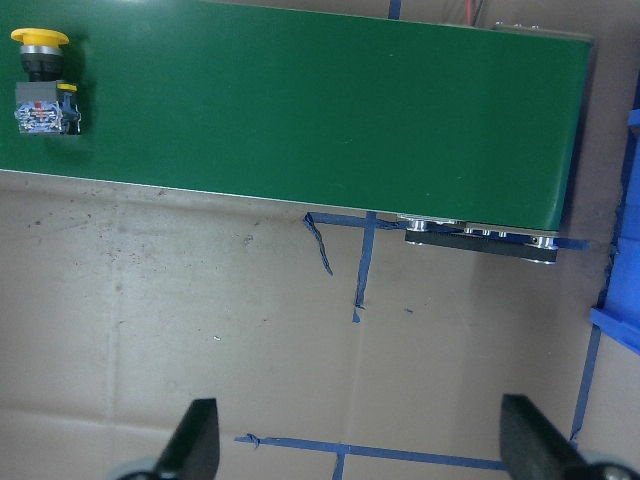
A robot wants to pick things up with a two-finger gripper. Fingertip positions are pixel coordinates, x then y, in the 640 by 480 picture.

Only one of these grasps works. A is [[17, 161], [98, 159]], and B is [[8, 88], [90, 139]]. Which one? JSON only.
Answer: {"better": "B", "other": "misses"}

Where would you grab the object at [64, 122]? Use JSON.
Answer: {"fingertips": [[10, 102], [91, 90]]}

